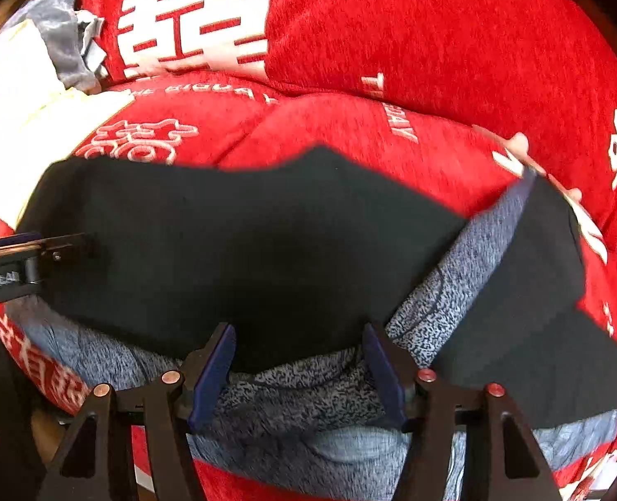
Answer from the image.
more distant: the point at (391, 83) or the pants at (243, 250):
The point at (391, 83)
